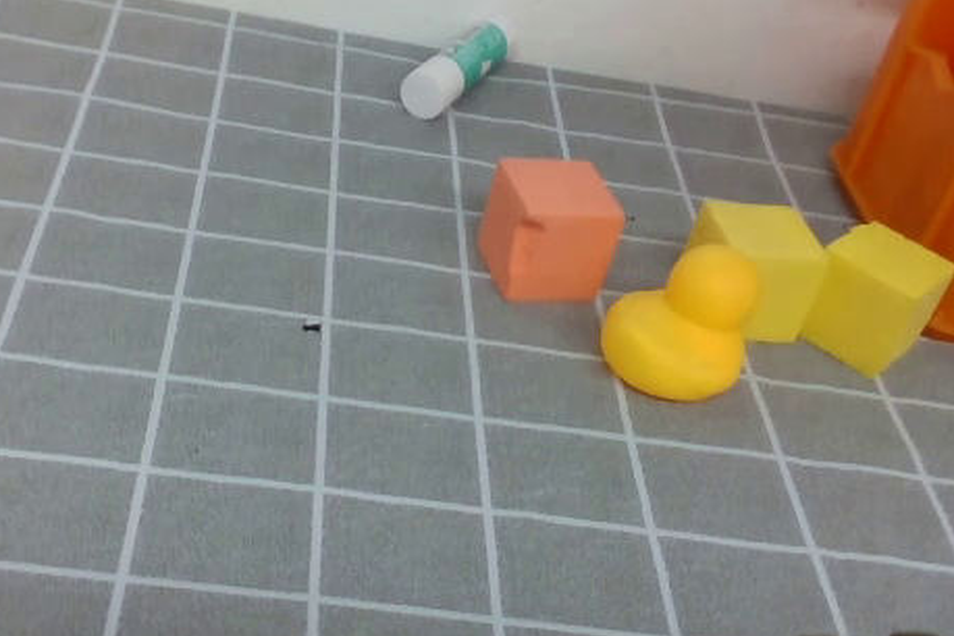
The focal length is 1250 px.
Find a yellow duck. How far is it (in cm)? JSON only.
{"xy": [674, 348], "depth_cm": 41.9}
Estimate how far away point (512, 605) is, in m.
0.346
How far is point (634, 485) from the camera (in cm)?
39.3
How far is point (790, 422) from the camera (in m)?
0.431
